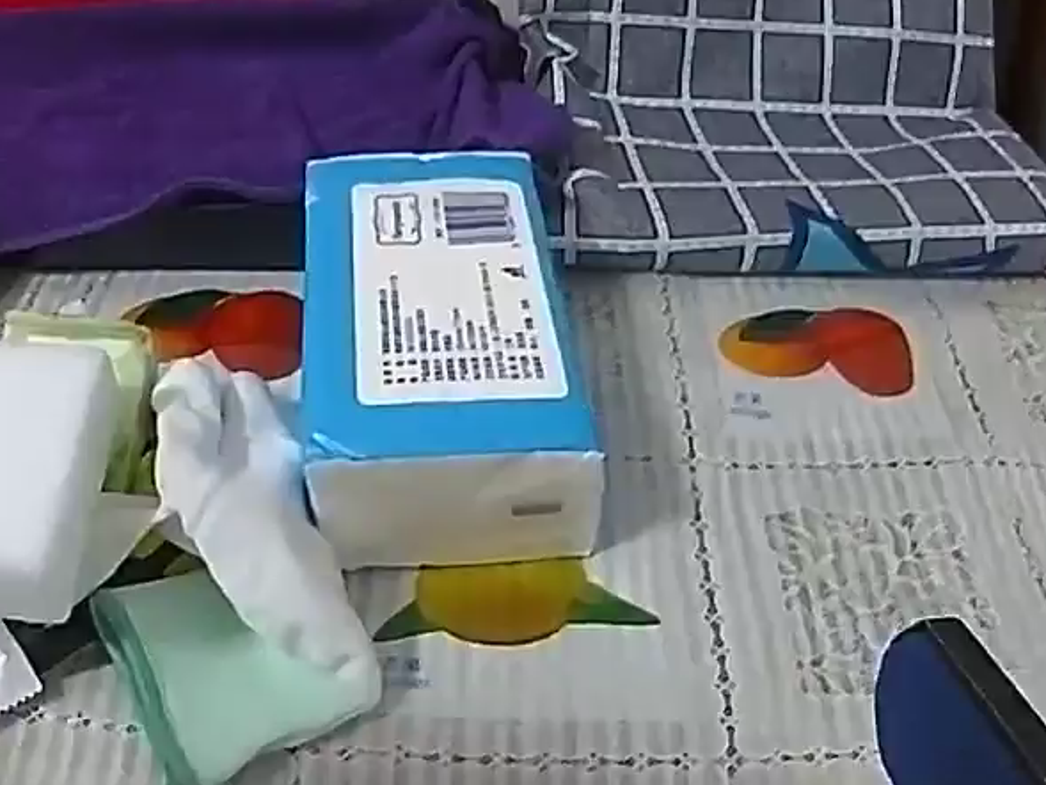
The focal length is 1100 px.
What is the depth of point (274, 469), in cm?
32.3
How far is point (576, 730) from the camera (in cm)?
30.0
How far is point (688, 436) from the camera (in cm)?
39.2
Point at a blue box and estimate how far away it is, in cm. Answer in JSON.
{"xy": [444, 391], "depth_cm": 33.0}
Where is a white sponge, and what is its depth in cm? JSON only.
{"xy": [0, 489], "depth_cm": 28.0}
